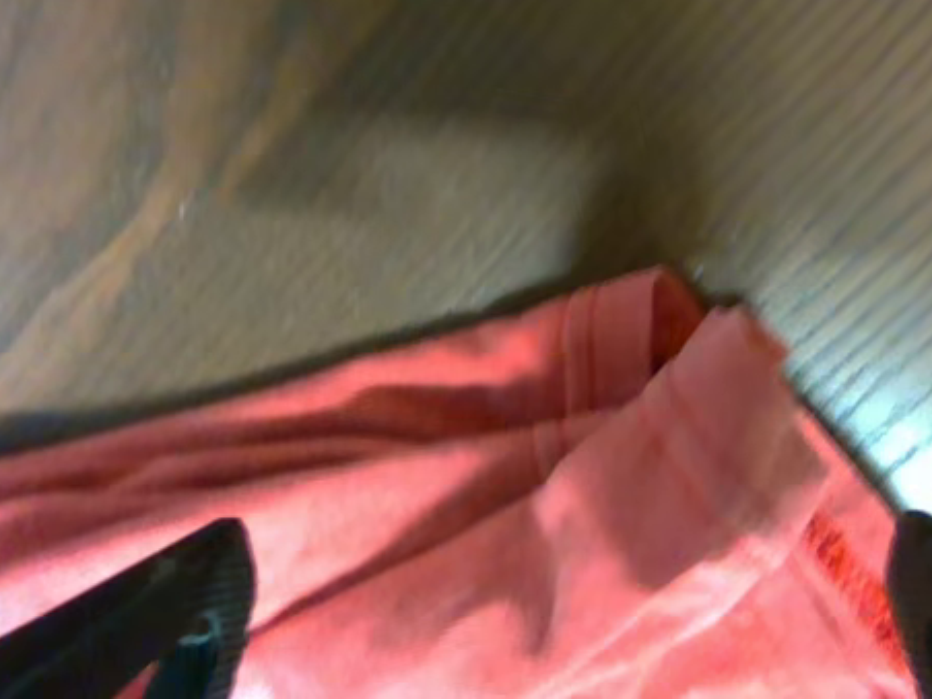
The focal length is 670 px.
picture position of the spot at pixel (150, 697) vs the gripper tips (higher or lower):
lower
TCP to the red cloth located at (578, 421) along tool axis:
57 millimeters
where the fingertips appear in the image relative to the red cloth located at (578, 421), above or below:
below
